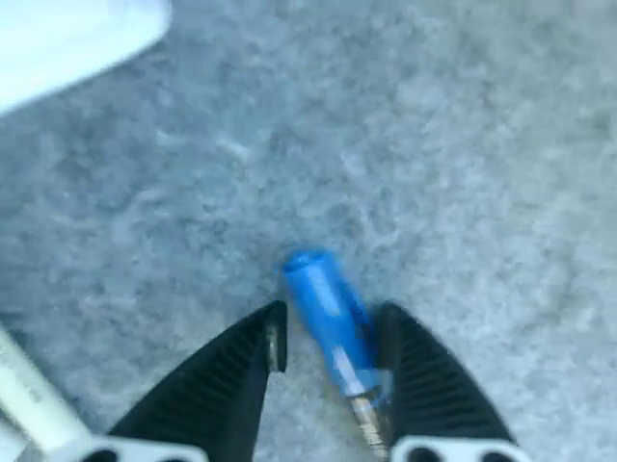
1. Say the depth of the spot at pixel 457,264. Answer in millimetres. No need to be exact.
The camera is 121 millimetres from the spot at pixel 457,264.
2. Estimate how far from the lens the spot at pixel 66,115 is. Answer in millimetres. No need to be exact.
It's 105 millimetres away.
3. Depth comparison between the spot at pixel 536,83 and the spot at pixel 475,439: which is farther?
Farther: the spot at pixel 536,83
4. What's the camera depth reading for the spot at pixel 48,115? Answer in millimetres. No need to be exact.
About 105 millimetres from the camera.
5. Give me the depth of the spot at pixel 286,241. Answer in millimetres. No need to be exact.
Maybe 116 millimetres.
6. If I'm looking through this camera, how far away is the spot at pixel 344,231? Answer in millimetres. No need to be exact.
I'd estimate 116 millimetres.
